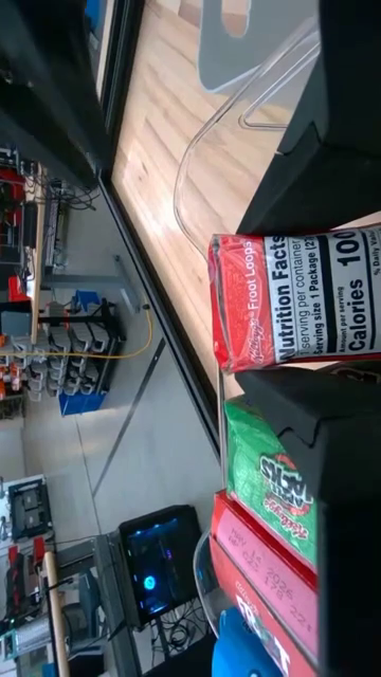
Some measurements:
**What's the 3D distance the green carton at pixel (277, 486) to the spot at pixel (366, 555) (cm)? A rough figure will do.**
About 6 cm

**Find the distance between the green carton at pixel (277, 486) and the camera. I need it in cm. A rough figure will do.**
About 10 cm

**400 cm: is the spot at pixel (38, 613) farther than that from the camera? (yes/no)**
No

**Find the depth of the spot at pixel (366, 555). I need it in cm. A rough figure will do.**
About 4 cm

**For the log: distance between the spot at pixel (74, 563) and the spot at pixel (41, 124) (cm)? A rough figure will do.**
About 251 cm

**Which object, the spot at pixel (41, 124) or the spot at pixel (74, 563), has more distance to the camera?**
The spot at pixel (74, 563)

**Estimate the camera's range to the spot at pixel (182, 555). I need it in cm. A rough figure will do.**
About 197 cm

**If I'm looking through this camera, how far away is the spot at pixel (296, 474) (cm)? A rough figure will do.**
About 9 cm

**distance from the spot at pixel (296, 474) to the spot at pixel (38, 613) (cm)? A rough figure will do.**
About 266 cm

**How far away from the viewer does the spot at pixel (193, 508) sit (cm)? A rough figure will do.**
About 216 cm

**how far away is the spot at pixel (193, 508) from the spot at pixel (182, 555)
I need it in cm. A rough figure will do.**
About 27 cm

